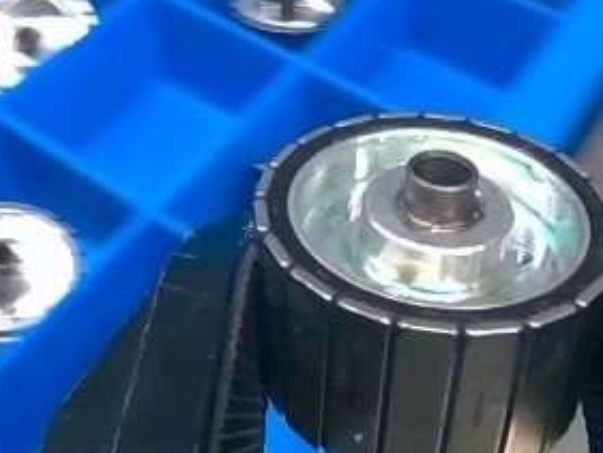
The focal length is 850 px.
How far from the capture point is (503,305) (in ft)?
0.24

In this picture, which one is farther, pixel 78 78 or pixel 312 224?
pixel 78 78

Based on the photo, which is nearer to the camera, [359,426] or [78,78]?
[359,426]

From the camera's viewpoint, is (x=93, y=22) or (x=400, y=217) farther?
(x=93, y=22)

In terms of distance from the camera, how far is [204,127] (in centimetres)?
24.7

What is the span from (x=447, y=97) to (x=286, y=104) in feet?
0.20

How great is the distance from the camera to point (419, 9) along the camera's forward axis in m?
0.25

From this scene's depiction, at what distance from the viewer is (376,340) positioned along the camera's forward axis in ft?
0.24

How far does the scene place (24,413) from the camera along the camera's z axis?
0.593ft

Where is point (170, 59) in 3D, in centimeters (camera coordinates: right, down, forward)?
(-3.8, -4.9, 24.5)

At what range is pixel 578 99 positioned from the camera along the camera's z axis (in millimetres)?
209

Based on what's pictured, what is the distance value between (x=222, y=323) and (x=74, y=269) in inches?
5.48

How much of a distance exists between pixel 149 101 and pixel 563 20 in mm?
121

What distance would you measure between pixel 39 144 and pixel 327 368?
0.465ft

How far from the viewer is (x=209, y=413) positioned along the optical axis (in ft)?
0.21

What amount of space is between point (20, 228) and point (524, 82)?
12.8cm

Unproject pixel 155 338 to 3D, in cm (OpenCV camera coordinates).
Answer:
(-1.2, 0.9, 7.1)

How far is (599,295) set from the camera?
2.99 inches

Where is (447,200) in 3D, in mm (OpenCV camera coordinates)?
(14, -3, 80)

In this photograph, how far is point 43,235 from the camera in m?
0.21
